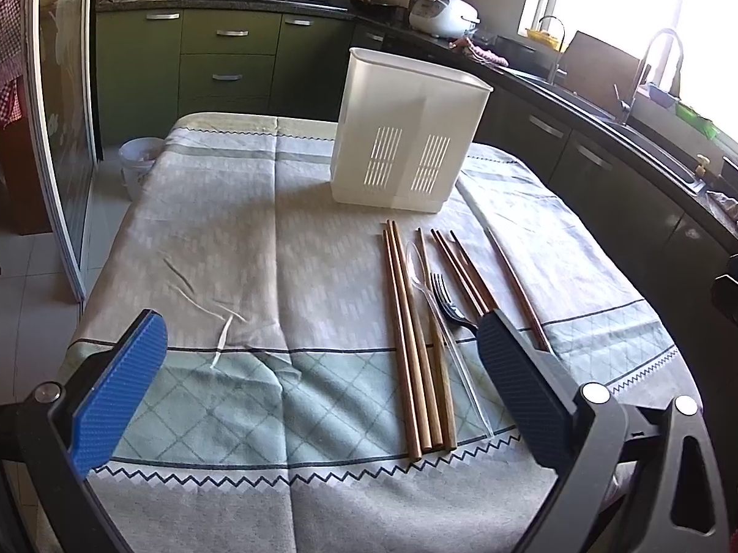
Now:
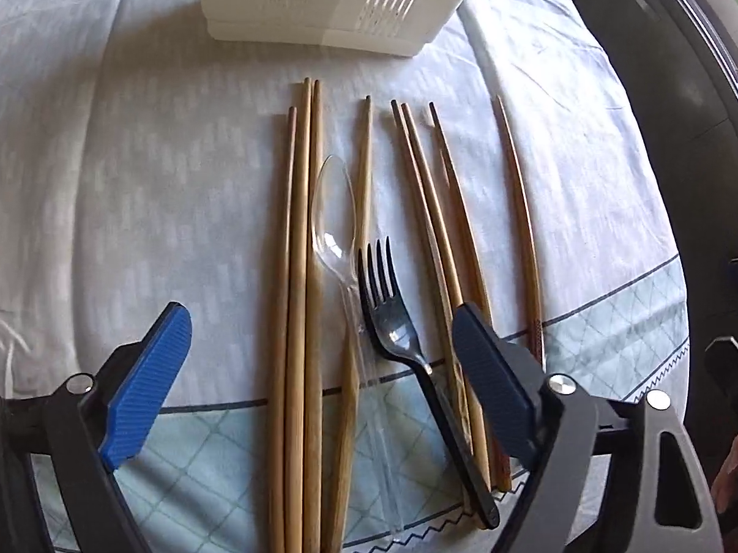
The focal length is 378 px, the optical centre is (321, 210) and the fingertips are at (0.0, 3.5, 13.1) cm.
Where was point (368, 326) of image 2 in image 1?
[441, 310]
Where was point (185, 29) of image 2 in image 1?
[319, 195]
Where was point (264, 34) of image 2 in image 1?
[362, 200]
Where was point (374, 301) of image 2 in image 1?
[441, 301]
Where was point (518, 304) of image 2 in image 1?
[520, 315]
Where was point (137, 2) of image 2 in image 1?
[286, 179]
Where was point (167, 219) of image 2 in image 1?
[332, 270]
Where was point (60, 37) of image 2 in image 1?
[242, 187]
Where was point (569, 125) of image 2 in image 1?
[535, 238]
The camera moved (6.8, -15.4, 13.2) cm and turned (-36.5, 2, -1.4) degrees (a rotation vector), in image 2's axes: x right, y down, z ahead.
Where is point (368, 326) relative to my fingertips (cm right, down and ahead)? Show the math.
Match in image 1: (441, 310)
Lens distortion: small
Corrected for the turn = (441, 310) rotated by (36.5, -2, 1.4) degrees = (431, 63)
Disparity in y = 63 - 326 = -263 px
Pixels from centre = 63 - 210 = -147 px
Depth = (focal length * move down - pixels from centre * move ahead) / disparity = (378 * (-15.4) - (-147) * 13.2) / (-263) = (-5821.2 - (-1940.4)) / (-263) = -3880.8 / (-263) = 14.8 cm
Right of the camera ~ 1.9 cm
Down from the camera ~ 4.8 cm
From the fingertips = (right, down, depth) - fingertips = (1.9, 4.8, 14.8) - (0.0, 3.5, 13.1) = (1.9, 1.3, 1.7) cm
If I closed now, would that point be between the fingertips? maybe
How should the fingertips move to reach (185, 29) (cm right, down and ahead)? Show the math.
Match in image 1: (319, 195)
Lens distortion: too large to triangulate
Depth by eye ~ 19.4 cm
Right of the camera ~ -8.0 cm
Down from the camera ~ -10.7 cm
From the fingertips = (right, down, depth) - fingertips = (-8.0, -10.7, 19.4) - (0.0, 3.5, 13.1) = (-8.0, -14.2, 6.3) cm
If I closed now, would that point be between the fingertips? no
